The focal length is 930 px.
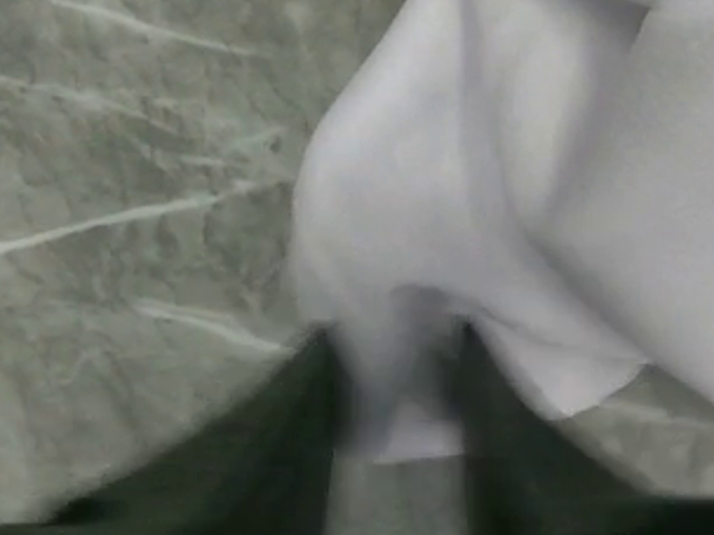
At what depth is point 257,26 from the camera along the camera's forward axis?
15.0 cm

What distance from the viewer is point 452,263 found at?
0.15 m

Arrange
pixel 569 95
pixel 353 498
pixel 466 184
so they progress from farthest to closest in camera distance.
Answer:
pixel 353 498, pixel 466 184, pixel 569 95

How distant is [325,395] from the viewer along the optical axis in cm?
11.9

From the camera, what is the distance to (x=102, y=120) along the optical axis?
15.6cm

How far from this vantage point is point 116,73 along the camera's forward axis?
0.504 ft

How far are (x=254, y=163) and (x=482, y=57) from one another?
4.4 centimetres

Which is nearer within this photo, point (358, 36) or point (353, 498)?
point (358, 36)

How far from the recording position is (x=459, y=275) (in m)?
0.15

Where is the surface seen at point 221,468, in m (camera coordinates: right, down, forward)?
(-0.012, 0.019, 0.088)

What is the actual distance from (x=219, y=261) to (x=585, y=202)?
0.240 ft

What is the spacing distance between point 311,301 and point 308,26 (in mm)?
47

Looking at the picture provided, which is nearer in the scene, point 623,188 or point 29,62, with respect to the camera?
point 623,188

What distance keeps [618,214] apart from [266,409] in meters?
0.05

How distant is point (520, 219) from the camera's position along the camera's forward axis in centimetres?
13.3

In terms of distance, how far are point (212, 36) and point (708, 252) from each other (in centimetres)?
8.6

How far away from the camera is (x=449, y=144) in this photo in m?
0.14

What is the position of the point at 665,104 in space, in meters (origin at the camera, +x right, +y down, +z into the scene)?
(0.035, -0.019, 0.103)

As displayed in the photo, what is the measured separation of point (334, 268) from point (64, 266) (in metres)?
0.05

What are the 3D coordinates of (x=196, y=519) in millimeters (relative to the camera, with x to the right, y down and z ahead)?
(-12, 19, 73)

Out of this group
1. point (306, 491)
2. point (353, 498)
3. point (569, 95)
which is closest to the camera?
point (306, 491)

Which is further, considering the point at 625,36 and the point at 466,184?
the point at 466,184

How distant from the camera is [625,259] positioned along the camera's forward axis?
4.43 inches
